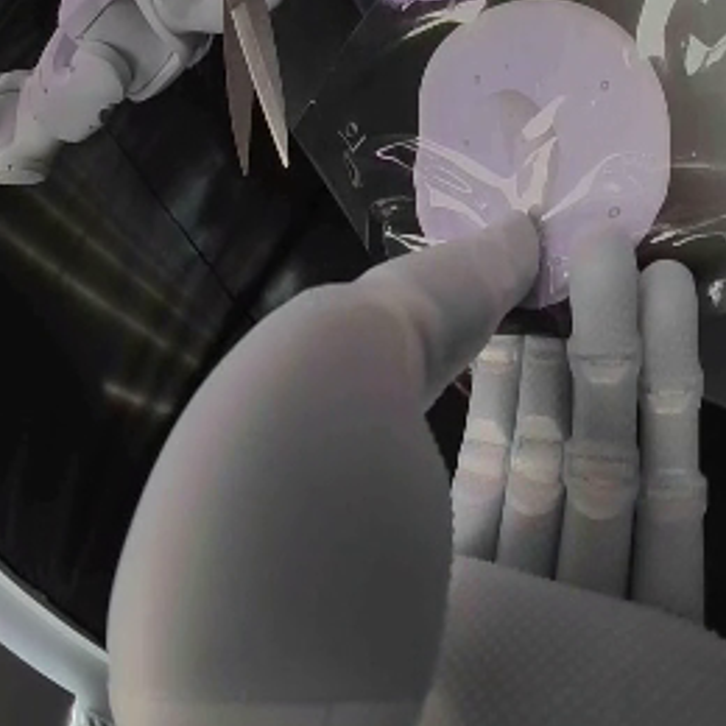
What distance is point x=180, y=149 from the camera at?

939 millimetres

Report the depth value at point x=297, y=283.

1191 millimetres

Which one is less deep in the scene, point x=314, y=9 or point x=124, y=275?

point x=314, y=9

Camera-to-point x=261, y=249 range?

1116 millimetres

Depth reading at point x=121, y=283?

984 millimetres

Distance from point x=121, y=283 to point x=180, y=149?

346 millimetres

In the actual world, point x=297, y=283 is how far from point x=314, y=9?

886 millimetres

